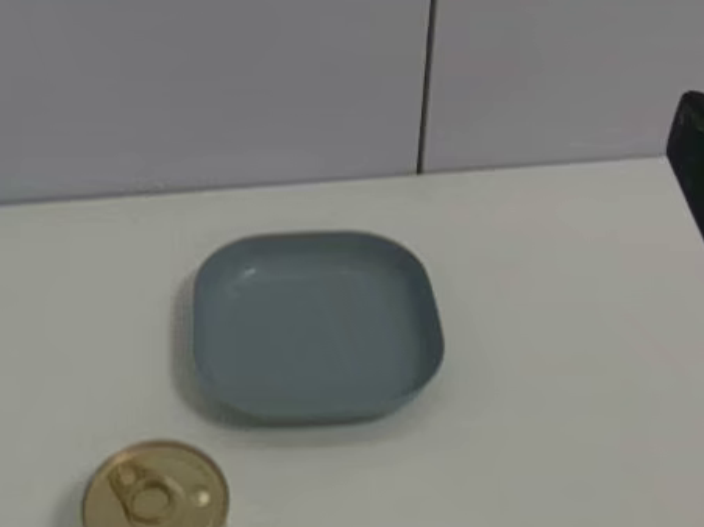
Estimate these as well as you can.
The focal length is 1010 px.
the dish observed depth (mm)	564
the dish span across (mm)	137
